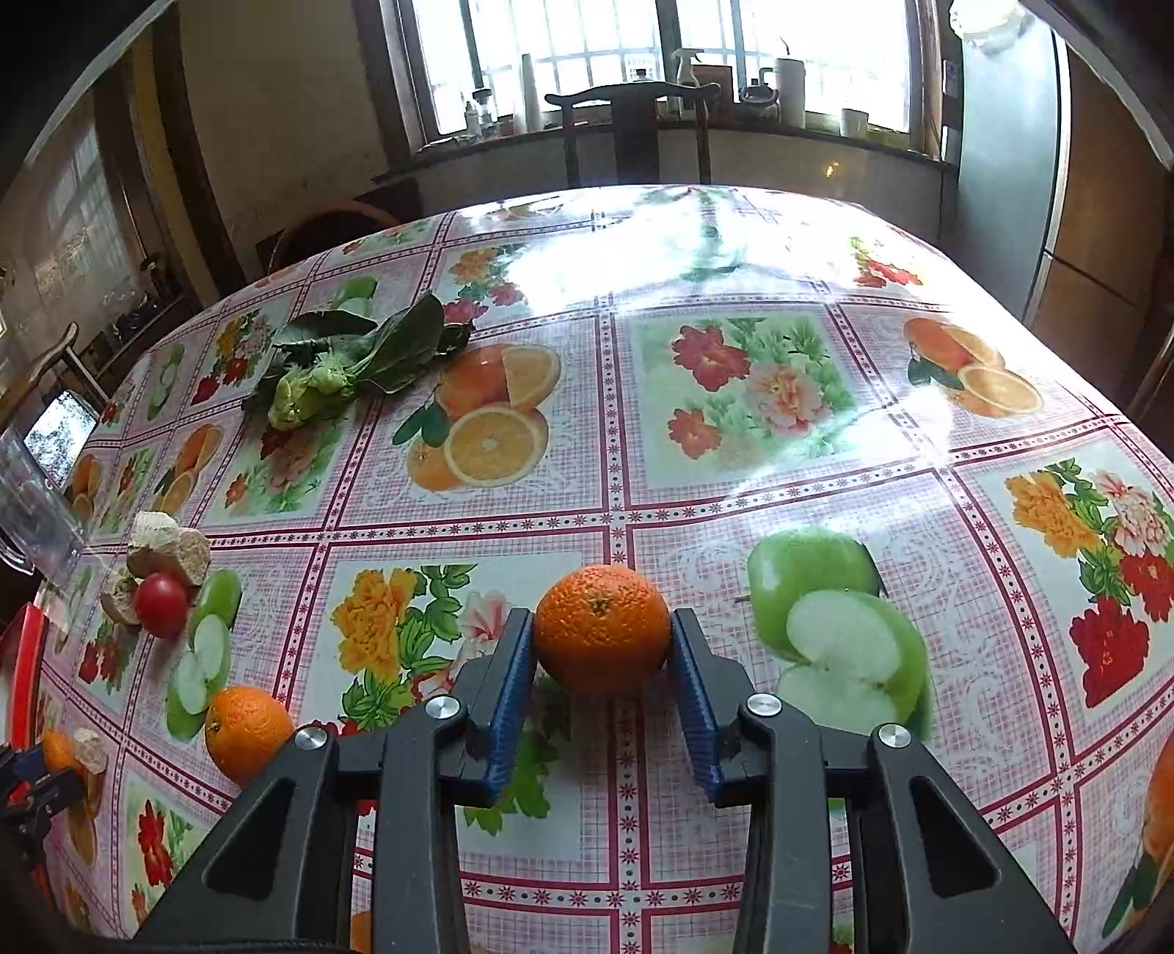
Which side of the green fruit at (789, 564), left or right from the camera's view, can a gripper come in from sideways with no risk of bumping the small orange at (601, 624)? Right
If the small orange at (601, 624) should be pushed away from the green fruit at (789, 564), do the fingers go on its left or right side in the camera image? Right
